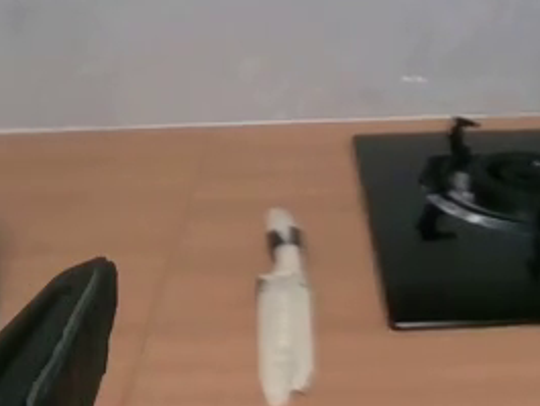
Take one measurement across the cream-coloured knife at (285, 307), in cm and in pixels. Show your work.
Real size ≈ 4.0 cm
Edges: (259, 308), (310, 307)
Apparent size = sqrt((310 - 259)^2 + (308 - 307)^2) = 51 px
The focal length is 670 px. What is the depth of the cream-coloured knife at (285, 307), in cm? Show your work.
Distance = focal length * real size / apparent size = 670 * 4.0 / 51 = 52.5 cm
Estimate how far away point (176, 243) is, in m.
0.629
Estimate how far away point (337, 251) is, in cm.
60.8
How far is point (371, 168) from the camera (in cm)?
74.7
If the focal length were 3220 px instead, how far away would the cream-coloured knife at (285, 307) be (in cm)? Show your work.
Distance = focal length * real size / apparent size = 3220 * 4.0 / 51 = 252.5 cm
